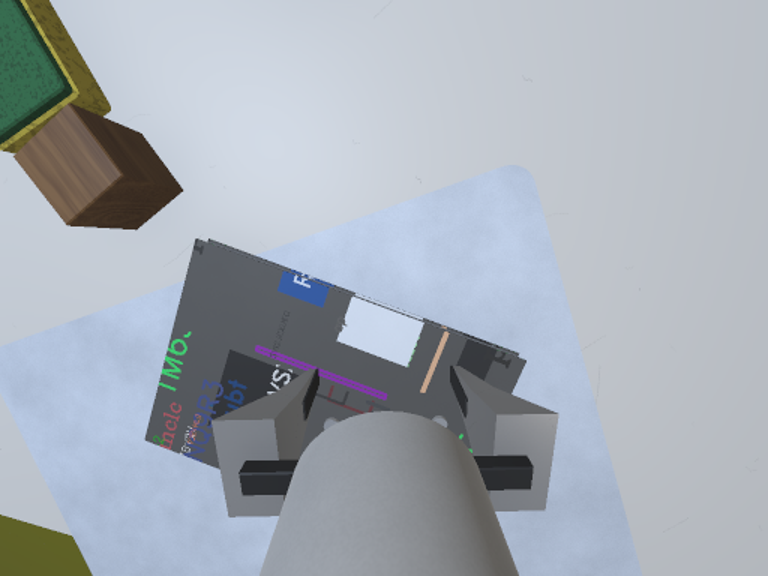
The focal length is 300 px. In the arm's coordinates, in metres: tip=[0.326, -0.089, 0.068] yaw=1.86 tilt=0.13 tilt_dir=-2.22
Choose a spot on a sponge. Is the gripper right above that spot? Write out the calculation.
Sponge: pixel (39, 72)
Going straight down, the gripper lands at: (386, 364)
Error right in the image: about -0.177 m
Error up in the image: about 0.162 m
Image right, in the arm's axes = (cos(yaw), sin(yaw)) = (cos(1.86), sin(1.86)) = (-0.285, 0.958)
Image up, in the arm's axes = (-sin(yaw), cos(yaw)) = (-0.958, -0.285)
Move = error right * image right + error up * image up = -0.177 * (-0.285, 0.958) + 0.162 * (-0.958, -0.285) = (-0.105, -0.216) m
Target = tip + move = (0.326, -0.089) + (-0.105, -0.216) = (0.221, -0.305) m
Distance to move = sqrt((-0.105)^2 + (-0.216)^2) = 0.240 m
Lined up (within 0.02 m)? 0.240 >= 0.02, so no
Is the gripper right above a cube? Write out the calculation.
Cube: pixel (96, 171)
Going straight down, the gripper lands at: (386, 364)
Error right in the image: about -0.139 m
Error up in the image: about 0.108 m
Image right, in the arm's axes = (cos(yaw), sin(yaw)) = (cos(1.86), sin(1.86)) = (-0.285, 0.958)
Image up, in the arm's axes = (-sin(yaw), cos(yaw)) = (-0.958, -0.285)
Move = error right * image right + error up * image up = -0.139 * (-0.285, 0.958) + 0.108 * (-0.958, -0.285) = (-0.064, -0.164) m
Target = tip + move = (0.326, -0.089) + (-0.064, -0.164) = (0.262, -0.253) m
Distance to move = sqrt((-0.064)^2 + (-0.164)^2) = 0.176 m
Lined up (within 0.02 m)? 0.176 >= 0.02, so no
